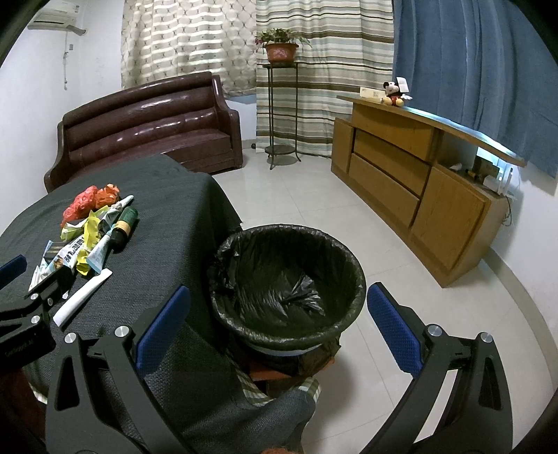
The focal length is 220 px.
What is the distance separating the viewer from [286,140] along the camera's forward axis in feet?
6.215

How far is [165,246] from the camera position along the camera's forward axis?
195mm

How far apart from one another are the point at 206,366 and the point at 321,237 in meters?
0.265

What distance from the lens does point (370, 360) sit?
1.787 feet

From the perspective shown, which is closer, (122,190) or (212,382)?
(212,382)

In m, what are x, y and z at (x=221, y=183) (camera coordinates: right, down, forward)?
(-0.442, -0.325, 1.570)

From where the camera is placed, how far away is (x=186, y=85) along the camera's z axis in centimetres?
158.0

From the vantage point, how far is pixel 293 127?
1789 millimetres

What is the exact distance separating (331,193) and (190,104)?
153.2cm

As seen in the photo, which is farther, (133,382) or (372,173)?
(372,173)

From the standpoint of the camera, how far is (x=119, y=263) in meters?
0.173

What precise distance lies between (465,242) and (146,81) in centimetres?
271.0

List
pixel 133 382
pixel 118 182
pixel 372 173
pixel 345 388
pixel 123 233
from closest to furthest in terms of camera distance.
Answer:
pixel 133 382 → pixel 123 233 → pixel 118 182 → pixel 345 388 → pixel 372 173

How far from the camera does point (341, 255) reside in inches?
13.07

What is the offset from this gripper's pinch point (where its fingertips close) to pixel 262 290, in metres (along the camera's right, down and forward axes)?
(-0.031, 0.073, 0.227)

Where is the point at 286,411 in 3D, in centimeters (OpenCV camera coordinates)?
(0.7, 21.2, 17.8)

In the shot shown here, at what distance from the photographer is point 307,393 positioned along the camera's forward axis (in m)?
0.224

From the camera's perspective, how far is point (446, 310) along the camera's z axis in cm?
64.3

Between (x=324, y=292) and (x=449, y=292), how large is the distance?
0.790 metres

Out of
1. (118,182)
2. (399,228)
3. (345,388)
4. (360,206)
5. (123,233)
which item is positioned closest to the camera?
(123,233)

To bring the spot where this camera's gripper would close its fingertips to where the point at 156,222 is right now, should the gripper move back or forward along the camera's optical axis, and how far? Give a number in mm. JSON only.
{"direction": "forward", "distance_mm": 99}

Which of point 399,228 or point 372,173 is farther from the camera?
point 372,173

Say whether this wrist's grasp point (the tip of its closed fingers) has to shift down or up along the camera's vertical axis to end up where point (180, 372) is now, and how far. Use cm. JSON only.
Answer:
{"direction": "down", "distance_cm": 7.5}

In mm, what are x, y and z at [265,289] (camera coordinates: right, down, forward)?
(-26, 109, 359)

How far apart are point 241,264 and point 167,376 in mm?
239

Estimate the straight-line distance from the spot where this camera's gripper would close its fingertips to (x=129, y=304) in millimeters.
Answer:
127

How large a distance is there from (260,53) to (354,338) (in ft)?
7.432
